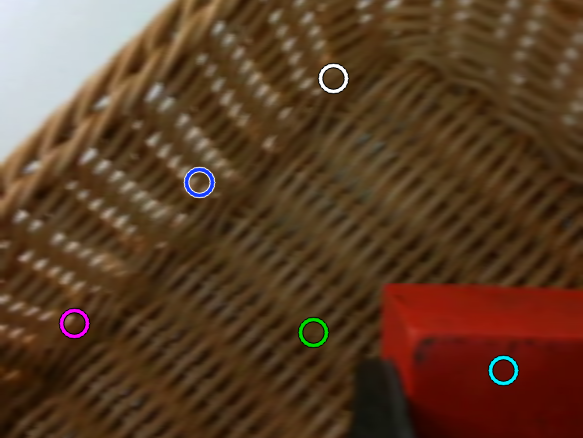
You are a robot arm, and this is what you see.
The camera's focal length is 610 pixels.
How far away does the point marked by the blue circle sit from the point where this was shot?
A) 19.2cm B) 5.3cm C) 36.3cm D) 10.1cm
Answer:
A
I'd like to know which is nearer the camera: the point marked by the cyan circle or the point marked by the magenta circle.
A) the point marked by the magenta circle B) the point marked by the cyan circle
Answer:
B
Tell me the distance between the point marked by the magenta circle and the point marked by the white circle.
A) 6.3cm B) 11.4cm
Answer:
B
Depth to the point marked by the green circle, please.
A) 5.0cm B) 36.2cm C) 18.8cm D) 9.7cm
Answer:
C
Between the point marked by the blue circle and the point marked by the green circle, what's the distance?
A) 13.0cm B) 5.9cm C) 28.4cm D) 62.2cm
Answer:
B
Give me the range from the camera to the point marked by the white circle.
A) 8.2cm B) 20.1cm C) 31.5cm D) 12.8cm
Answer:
B
